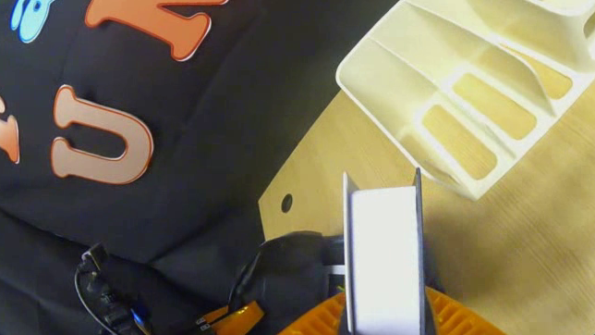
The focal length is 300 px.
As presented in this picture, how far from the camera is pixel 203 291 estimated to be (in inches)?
34.85

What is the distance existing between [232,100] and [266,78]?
3.93 inches

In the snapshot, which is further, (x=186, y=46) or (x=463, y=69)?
(x=186, y=46)

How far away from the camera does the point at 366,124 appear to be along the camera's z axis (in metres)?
0.62

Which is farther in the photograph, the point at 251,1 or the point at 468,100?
the point at 251,1

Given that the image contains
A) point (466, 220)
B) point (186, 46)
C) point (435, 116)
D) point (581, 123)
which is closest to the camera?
point (581, 123)

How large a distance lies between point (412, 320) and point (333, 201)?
0.53 meters

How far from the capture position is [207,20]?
1.704 feet

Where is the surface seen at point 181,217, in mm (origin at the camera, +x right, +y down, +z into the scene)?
(-370, 169, 860)

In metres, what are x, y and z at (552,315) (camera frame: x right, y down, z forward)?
(0.267, 0.192, 0.194)

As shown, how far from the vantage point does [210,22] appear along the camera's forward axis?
525 mm

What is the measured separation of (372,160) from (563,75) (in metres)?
0.39

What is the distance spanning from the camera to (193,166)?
77.7 cm

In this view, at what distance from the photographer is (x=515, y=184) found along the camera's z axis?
0.967 ft

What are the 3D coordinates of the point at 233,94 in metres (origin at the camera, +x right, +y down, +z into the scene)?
(-0.160, -0.192, 0.674)

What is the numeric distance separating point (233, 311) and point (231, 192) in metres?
0.55

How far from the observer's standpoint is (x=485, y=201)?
0.33m

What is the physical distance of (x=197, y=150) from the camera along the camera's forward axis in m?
0.75

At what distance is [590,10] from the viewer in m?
0.14

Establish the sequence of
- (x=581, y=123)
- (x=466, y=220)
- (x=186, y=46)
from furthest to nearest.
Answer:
(x=186, y=46)
(x=466, y=220)
(x=581, y=123)

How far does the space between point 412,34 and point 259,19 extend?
0.33 m

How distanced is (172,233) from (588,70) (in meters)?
1.11
